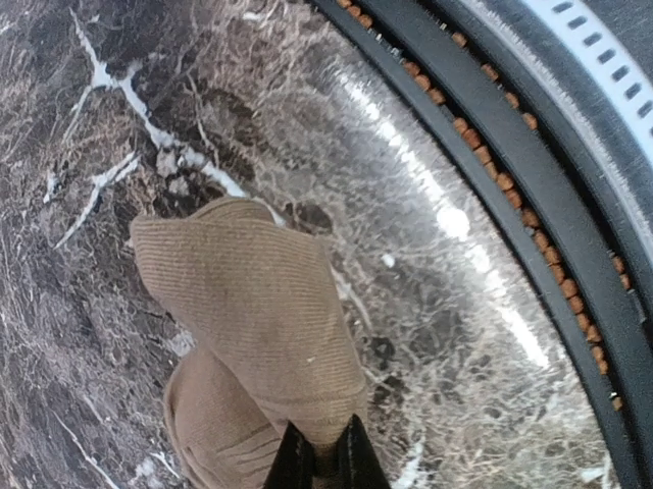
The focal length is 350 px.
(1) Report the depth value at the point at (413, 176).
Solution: 0.127 m.
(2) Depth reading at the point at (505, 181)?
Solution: 0.124 m.
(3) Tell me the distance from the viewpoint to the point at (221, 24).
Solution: 0.146 m.
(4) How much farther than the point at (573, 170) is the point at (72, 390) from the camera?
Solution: 0.026 m.
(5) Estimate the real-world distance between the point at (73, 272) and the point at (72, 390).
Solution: 0.065 m.
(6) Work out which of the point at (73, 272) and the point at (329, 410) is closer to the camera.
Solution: The point at (329, 410).
